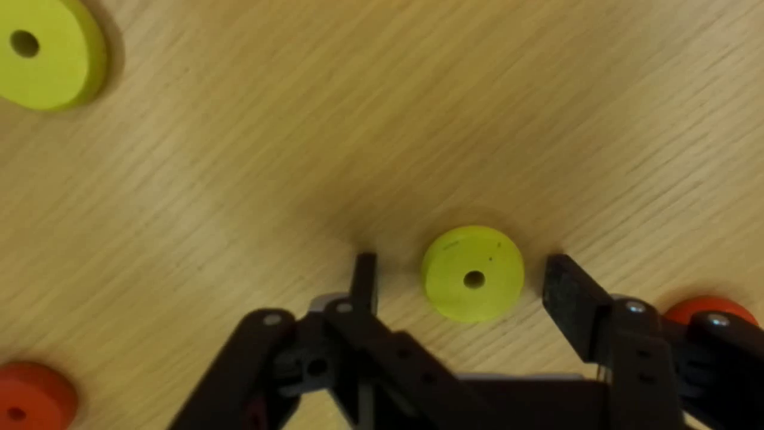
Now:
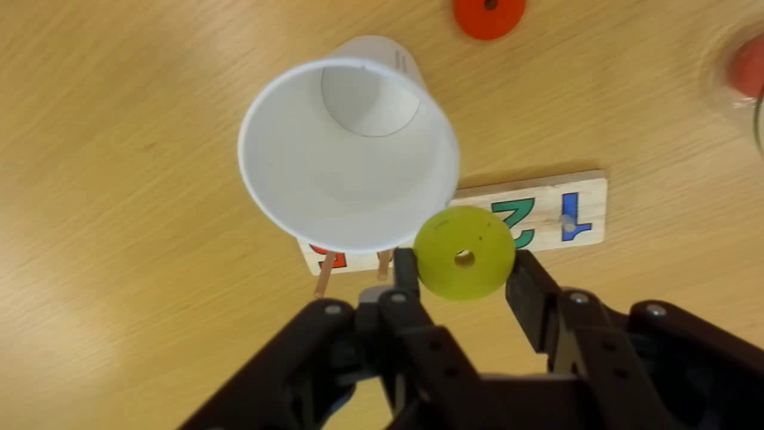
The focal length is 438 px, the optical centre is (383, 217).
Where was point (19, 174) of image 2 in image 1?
out of view
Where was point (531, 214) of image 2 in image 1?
out of view
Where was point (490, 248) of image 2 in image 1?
moved
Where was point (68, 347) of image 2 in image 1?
out of view
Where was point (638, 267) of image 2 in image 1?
out of view
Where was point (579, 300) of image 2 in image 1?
on the gripper
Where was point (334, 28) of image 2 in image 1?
out of view
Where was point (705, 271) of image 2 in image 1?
out of view
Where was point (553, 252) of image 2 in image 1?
out of view
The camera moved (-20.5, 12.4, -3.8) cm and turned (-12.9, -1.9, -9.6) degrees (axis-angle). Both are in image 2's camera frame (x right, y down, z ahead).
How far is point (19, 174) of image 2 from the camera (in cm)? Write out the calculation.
Same point in image 1: out of view, so can't triangulate
Depth: about 33.1 cm
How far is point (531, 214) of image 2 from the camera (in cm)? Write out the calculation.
Same point in image 1: out of view, so can't triangulate
Depth: about 29.8 cm
